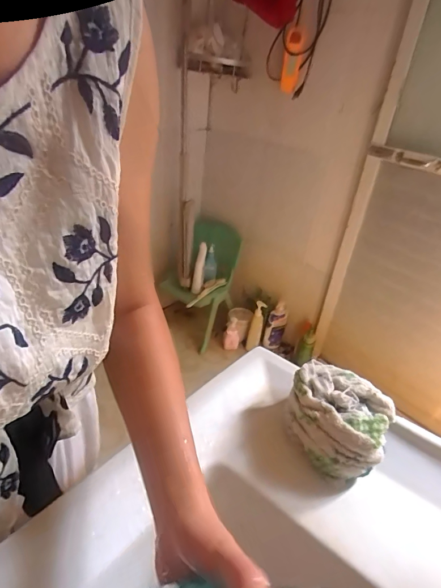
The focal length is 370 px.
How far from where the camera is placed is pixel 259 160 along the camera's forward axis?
5.448 ft

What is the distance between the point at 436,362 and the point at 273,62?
1221 mm

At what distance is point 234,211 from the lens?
5.976 feet

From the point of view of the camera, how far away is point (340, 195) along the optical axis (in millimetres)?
1400

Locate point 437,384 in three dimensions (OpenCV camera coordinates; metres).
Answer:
(0.782, 0.326, 1.344)

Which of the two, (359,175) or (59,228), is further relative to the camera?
(359,175)

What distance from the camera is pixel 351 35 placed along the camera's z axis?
4.062 feet

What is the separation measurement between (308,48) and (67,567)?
1513mm

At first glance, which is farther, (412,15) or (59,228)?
(412,15)

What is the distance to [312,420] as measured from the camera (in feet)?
1.338

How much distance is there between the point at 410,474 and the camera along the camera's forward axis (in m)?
0.418

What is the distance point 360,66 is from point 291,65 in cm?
23.6

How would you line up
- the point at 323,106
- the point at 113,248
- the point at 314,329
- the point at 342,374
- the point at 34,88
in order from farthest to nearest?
1. the point at 314,329
2. the point at 323,106
3. the point at 342,374
4. the point at 113,248
5. the point at 34,88

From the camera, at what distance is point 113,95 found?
0.681 feet

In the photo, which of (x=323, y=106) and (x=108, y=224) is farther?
(x=323, y=106)

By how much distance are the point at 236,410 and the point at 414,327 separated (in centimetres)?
112.8

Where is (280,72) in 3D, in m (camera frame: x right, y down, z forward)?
(0.216, -0.803, 1.349)

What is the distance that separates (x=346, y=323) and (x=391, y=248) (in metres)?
0.378

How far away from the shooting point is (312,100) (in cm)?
141.7

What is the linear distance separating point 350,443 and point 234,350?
1.372 metres

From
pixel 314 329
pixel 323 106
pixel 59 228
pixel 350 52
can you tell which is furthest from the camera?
pixel 314 329

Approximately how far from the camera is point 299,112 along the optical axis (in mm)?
1471

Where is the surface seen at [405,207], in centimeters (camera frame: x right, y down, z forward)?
(64.3, -30.1, 129.9)
